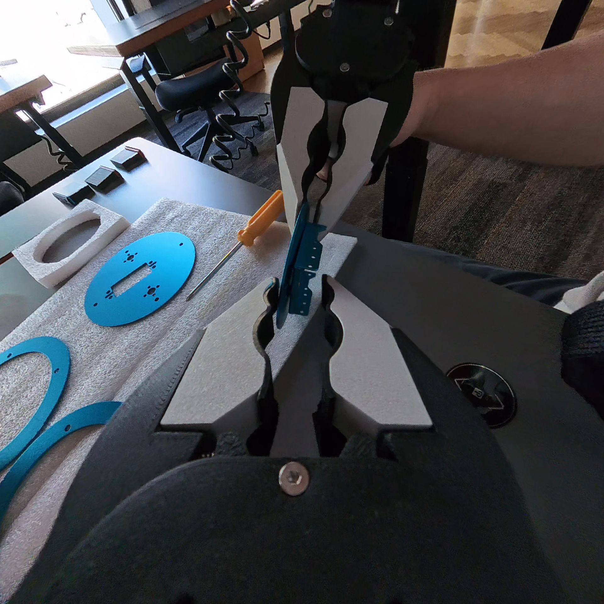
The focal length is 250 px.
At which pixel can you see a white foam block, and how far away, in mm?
(72,238), 340 mm

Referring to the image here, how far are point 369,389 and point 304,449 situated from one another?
9.5 cm

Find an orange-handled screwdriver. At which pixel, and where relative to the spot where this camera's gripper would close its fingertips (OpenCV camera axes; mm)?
(261,219), offset (-38, -64, 88)

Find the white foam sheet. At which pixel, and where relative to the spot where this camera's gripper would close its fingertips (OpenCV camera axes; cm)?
(196, 222), offset (-12.0, -7.6, 13.7)

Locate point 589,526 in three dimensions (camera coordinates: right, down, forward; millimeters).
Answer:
(121, 94, 106)

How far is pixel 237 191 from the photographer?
0.31 meters

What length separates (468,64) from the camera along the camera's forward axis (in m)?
1.89

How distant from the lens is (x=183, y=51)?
40.73 inches

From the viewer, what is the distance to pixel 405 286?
188mm

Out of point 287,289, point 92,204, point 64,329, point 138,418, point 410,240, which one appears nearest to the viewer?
point 138,418

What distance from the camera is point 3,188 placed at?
3.889 feet

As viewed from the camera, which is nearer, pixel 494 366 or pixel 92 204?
pixel 494 366

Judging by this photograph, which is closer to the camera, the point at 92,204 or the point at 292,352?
the point at 292,352

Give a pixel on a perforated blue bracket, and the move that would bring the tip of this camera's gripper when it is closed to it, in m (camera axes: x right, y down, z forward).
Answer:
[302,281], offset (0.001, 0.003, -0.016)

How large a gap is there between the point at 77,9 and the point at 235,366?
381.7cm

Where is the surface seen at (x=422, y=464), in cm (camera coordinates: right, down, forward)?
(2.7, 3.6, 5.6)

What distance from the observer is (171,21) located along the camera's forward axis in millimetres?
938

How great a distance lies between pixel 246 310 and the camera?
0.344 feet

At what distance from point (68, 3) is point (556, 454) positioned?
12.757ft

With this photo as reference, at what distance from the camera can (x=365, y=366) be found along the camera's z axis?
79 mm

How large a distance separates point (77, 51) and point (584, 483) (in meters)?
1.97
